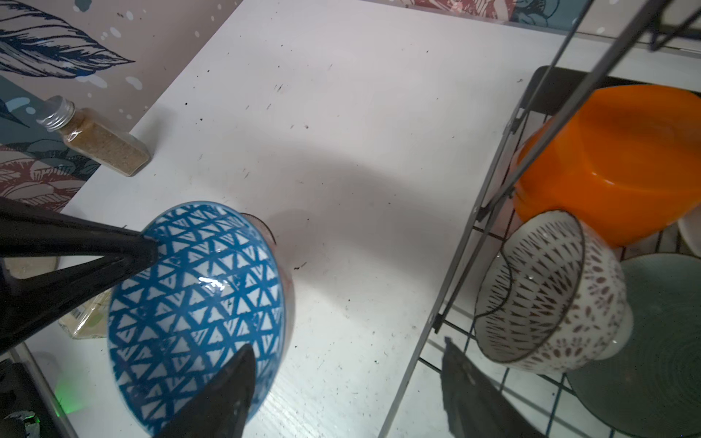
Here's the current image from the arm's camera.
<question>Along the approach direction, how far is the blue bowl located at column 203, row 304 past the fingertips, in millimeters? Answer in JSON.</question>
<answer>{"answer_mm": 69}</answer>
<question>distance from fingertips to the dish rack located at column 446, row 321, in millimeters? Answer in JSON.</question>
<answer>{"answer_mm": 182}</answer>
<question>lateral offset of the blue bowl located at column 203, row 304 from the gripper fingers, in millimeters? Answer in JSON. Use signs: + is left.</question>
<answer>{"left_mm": 102}</answer>
